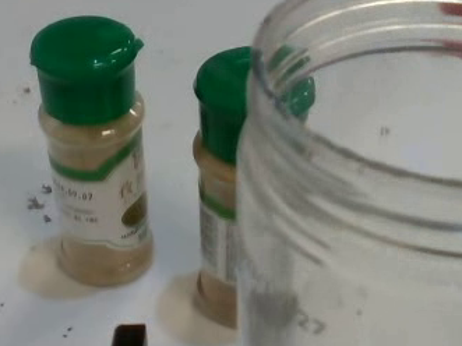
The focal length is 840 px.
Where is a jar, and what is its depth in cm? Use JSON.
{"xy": [83, 56], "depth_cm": 27.8}
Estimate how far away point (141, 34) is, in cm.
48.6
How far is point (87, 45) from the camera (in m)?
0.282
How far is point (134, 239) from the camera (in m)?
0.329
